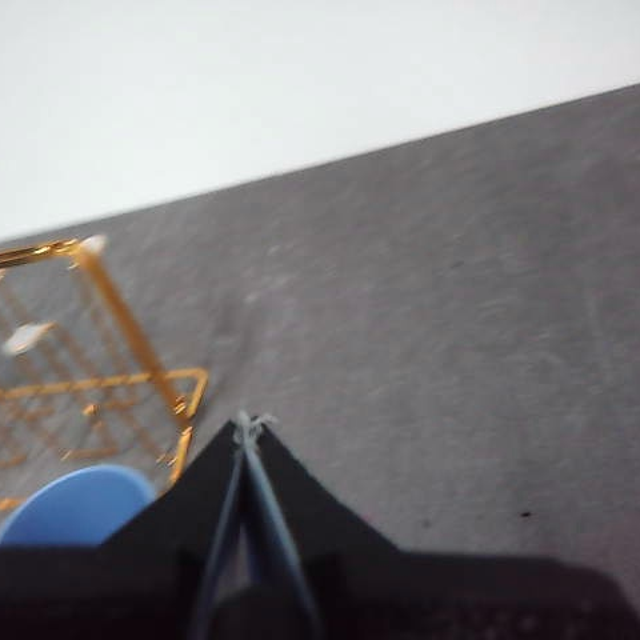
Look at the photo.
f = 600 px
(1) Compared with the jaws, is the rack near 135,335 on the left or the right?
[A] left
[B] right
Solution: [A]
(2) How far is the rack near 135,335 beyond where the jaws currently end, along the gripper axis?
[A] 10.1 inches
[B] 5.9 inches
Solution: [A]
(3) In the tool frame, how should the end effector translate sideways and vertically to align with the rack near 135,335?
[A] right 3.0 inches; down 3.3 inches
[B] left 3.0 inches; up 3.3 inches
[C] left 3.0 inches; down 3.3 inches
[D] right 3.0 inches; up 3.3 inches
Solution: [C]
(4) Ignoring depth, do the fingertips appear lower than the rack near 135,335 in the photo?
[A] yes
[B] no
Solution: [A]
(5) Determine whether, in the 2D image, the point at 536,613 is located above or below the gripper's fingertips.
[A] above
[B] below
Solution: [B]
